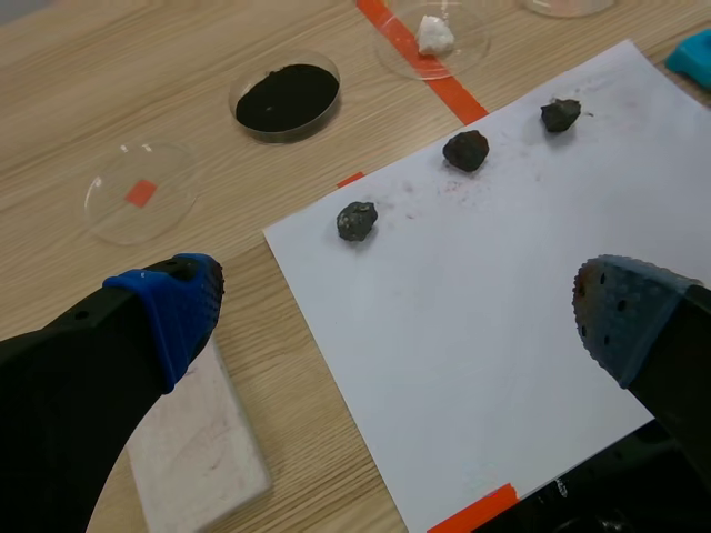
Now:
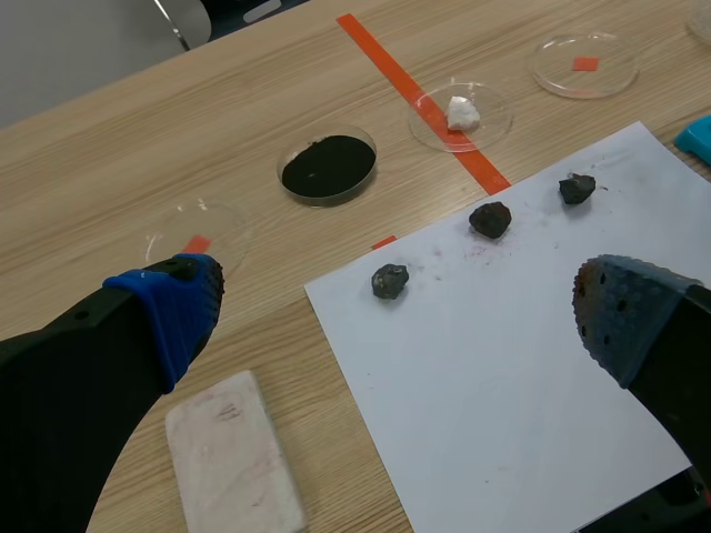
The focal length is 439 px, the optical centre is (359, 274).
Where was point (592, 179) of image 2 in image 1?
[577, 103]
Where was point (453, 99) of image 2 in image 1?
[425, 19]
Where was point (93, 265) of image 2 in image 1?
[25, 217]
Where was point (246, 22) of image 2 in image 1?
out of view
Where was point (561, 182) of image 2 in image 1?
[543, 108]
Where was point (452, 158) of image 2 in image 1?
[424, 85]
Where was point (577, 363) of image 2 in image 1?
[559, 303]
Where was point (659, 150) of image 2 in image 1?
[649, 71]
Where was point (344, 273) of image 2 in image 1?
[307, 215]
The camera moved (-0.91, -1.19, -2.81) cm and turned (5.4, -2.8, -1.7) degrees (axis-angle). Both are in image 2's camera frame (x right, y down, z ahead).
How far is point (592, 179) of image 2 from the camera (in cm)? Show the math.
In image 1: (577, 103)
Lens distortion: small
Without the rotation = (577, 103) rotated by (-5.4, 2.8, 1.7) degrees = (601, 152)
Shift in y = 152 − 179 = -27 px
Pixels from centre = 152 − 274 = -122 px
Depth = (focal length × move down − pixels from centre × move ahead) / shift = (439 × (-1.19) − (-122) × (-2.81)) / (-27) = (-522.41 − 342.82) / (-27) = -865.23 / (-27) = 32.0 cm
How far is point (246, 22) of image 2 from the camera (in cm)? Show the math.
In image 1: out of view, so can't triangulate
Depth ≈ 114.9 cm
